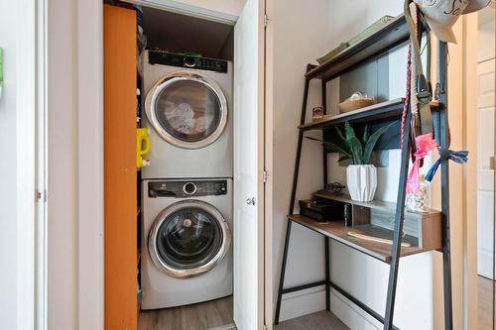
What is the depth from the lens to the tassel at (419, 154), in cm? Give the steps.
Opposite edges: (427, 133), (415, 193)
Actual size parallel to the image plane ≈ 21.5 cm
Size in the image = √((427 - 415)² + (193 - 133)²) = 61 px
Focal length ≈ 230 px
Distance from the camera = focal length × actual size / size in the image = 230 × 21.5 / 61 = 81.1 cm
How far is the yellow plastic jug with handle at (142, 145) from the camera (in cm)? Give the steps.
Opposite edges: (142, 127), (142, 167)
Actual size parallel to the image plane ≈ 26.1 cm
Size in the image = 167 - 127 = 40 px
Distance from the camera = focal length × actual size / size in the image = 230 × 26.1 / 40 = 150.1 cm
